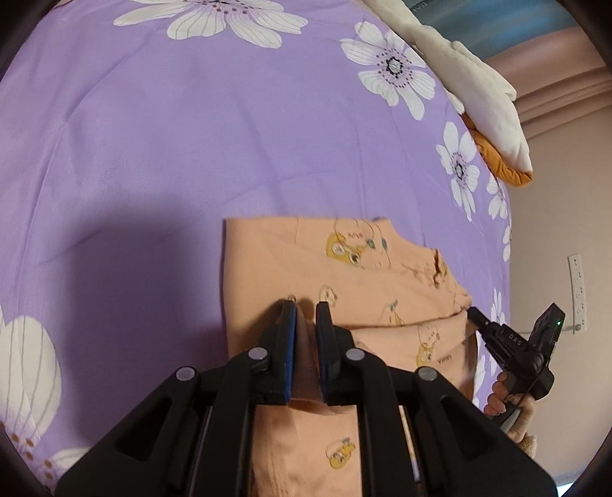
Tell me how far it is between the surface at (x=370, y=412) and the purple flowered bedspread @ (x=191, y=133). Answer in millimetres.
158 mm.
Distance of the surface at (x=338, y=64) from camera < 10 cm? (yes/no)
No.
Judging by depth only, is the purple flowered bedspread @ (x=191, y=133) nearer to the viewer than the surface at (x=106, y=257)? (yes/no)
No.
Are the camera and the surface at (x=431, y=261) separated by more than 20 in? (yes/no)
No.
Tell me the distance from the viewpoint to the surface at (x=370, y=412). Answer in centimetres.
4.8 cm.
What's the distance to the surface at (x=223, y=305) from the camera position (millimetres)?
111 mm.
